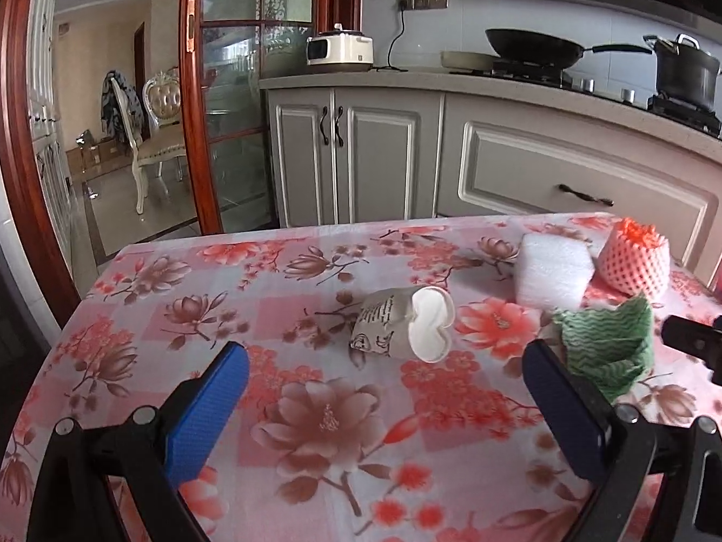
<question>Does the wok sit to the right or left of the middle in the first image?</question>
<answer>right</answer>
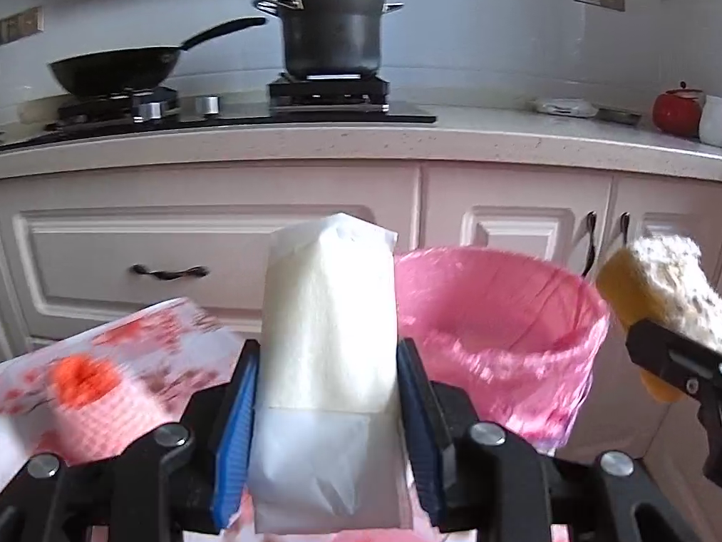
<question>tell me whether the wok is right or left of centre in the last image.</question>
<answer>left</answer>
